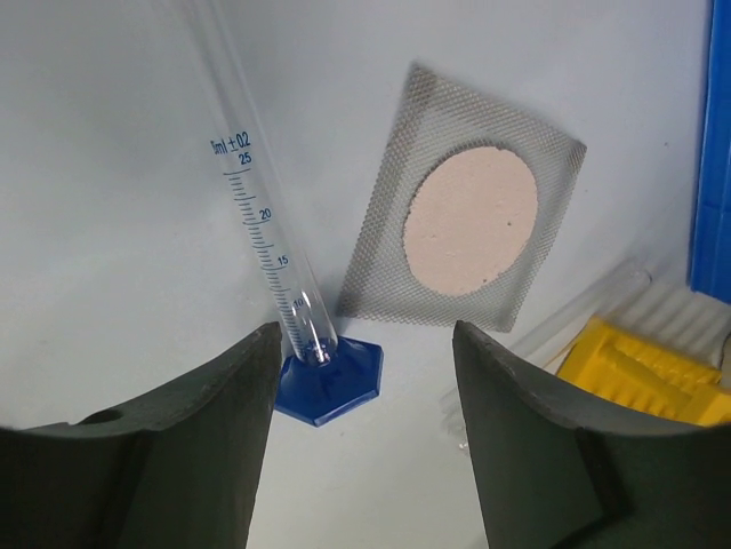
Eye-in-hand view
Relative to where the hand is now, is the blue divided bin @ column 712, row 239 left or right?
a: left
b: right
b
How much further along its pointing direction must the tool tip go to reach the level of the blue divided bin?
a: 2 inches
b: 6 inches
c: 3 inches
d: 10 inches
b
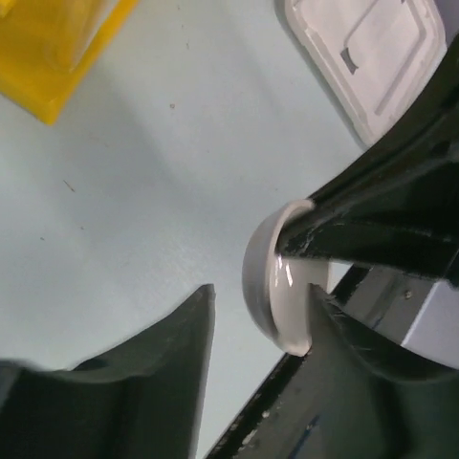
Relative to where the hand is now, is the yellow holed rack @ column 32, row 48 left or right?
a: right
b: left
b
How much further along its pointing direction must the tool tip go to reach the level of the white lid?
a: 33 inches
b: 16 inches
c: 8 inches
b
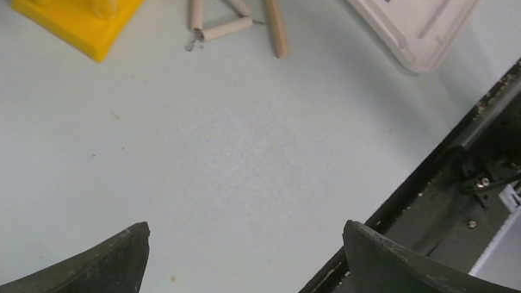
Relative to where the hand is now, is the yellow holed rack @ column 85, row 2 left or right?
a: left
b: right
a
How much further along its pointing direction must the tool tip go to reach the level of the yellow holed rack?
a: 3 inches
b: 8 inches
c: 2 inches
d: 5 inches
b
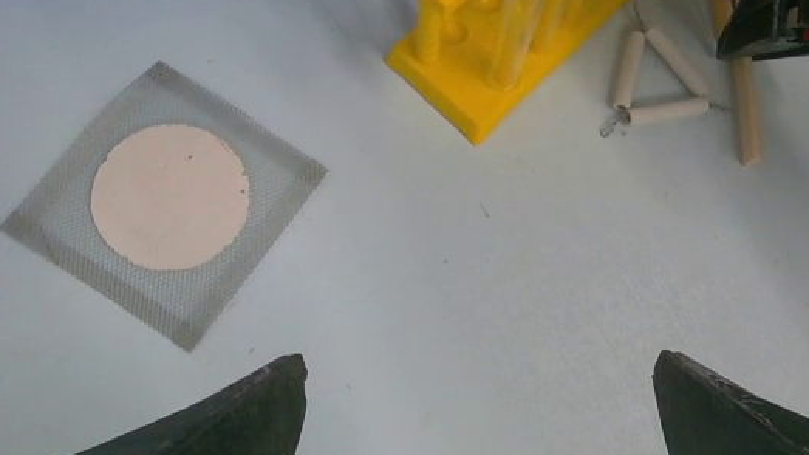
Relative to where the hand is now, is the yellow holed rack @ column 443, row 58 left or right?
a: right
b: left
b
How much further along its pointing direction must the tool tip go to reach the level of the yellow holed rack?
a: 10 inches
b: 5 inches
a
